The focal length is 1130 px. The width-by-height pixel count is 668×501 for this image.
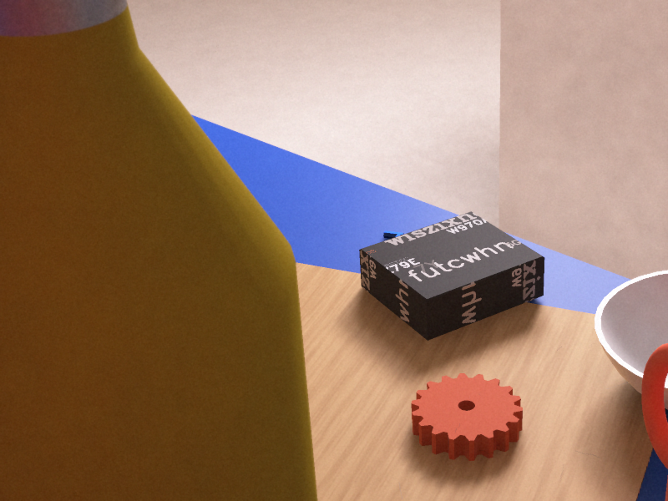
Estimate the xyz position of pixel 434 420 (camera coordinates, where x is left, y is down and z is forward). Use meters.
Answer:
(-0.050, 0.084, 0.559)

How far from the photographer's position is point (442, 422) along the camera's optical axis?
557mm

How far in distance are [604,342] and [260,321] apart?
14.35 inches

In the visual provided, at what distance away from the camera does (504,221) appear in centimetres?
207.8

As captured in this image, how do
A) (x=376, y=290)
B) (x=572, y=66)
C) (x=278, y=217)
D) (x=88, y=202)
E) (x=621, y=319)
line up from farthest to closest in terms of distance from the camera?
(x=572, y=66)
(x=278, y=217)
(x=376, y=290)
(x=621, y=319)
(x=88, y=202)

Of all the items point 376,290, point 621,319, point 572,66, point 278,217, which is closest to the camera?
point 621,319

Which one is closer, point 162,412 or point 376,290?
point 162,412

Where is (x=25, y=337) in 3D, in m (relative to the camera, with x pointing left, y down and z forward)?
(0.060, 0.017, 0.220)

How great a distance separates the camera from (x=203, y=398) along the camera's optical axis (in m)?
0.230

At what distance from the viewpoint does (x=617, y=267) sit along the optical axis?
6.323 ft

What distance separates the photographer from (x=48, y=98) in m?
0.218

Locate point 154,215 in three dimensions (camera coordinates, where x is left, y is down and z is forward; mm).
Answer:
(35, -7, 224)

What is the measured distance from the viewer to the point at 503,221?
208.0 centimetres

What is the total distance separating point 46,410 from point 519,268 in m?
0.465

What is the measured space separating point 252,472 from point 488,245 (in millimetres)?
447

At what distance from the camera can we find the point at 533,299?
672 mm

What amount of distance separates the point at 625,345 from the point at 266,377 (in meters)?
0.396

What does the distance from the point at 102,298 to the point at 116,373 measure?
0.58 inches

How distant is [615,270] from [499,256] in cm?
132.5

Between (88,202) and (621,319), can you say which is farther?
(621,319)

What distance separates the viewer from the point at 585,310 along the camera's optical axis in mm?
664

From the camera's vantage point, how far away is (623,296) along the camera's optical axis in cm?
61.0

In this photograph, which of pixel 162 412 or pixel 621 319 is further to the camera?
pixel 621 319
